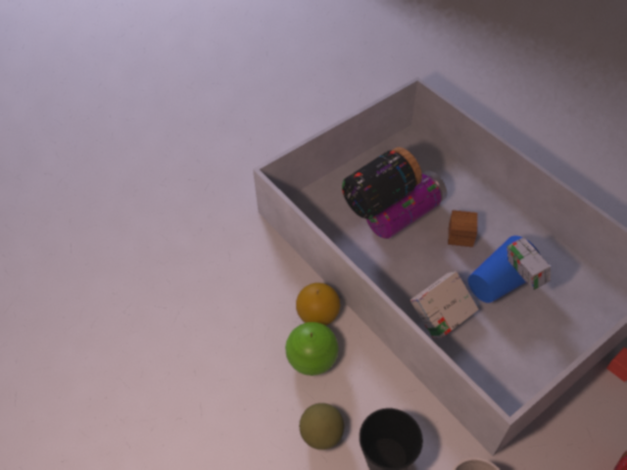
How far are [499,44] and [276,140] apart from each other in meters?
0.60

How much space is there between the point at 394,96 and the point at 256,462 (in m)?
0.73

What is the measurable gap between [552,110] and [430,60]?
0.30m

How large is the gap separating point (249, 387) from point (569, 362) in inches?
20.23

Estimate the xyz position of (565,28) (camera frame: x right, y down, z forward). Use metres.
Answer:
(0.611, -0.499, 1.614)

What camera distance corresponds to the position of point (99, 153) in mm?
1380

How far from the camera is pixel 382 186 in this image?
1.12 metres

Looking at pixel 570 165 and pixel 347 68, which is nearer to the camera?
pixel 570 165

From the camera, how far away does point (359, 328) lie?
3.666 feet

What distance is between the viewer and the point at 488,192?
1293mm

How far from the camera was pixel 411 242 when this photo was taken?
1222 mm

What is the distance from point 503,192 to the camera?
1283 mm

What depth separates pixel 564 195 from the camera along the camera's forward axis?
1.15 meters

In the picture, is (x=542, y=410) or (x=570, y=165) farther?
(x=570, y=165)

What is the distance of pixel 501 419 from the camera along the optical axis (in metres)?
0.90

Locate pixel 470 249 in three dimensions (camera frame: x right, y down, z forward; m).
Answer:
(0.285, 0.026, 1.211)
